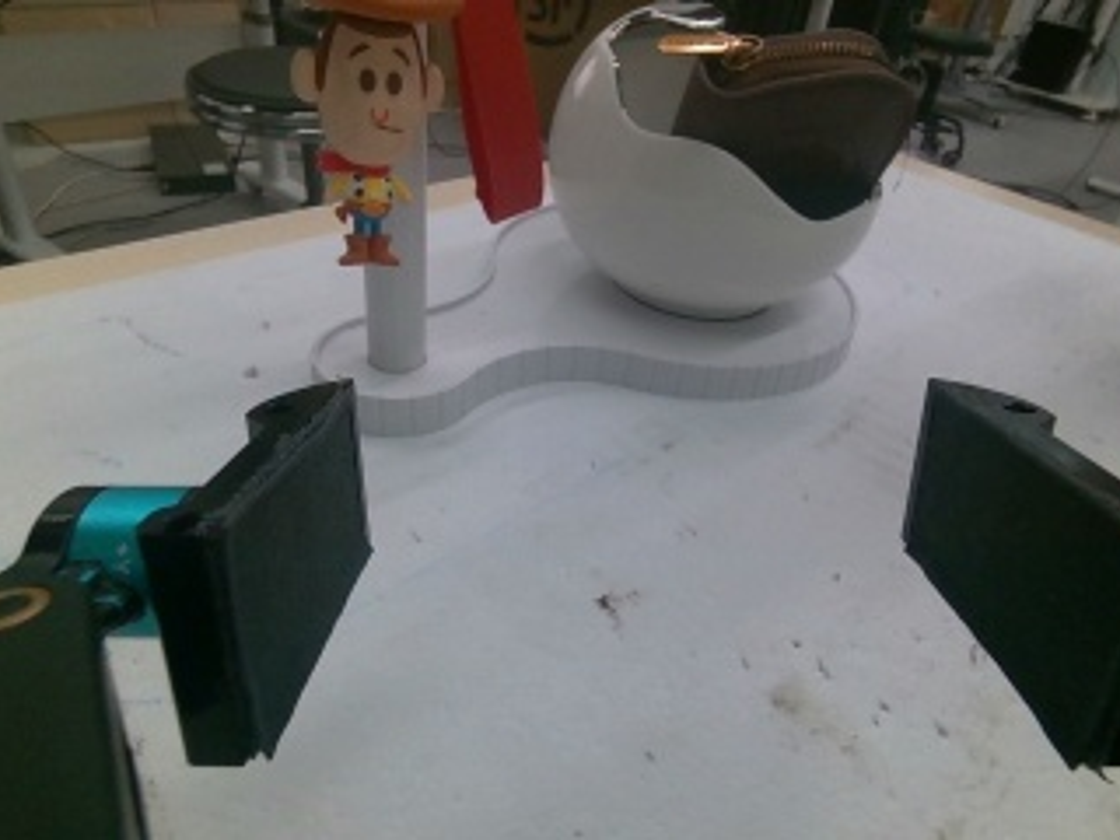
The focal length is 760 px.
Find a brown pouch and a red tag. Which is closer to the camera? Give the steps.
Brown pouch: pixel (799, 99), depth ≈ 24.5 cm
Red tag: pixel (502, 117), depth ≈ 20.4 cm
Comparison: 20.4 < 24.5
Answer: red tag
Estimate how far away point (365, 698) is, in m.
0.176
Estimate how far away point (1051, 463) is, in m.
0.079
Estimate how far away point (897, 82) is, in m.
0.248
